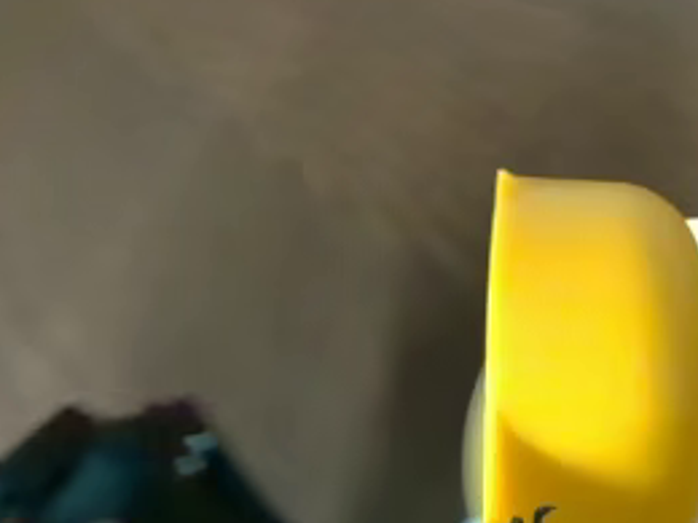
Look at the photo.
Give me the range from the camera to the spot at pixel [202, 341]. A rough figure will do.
Approximately 49 cm

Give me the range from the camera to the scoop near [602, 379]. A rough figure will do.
Approximately 11 cm

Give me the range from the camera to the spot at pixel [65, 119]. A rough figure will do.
Approximately 73 cm

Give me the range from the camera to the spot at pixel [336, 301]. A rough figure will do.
Approximately 44 cm

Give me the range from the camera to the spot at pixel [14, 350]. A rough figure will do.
Approximately 62 cm

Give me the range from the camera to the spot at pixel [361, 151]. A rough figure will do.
Approximately 47 cm

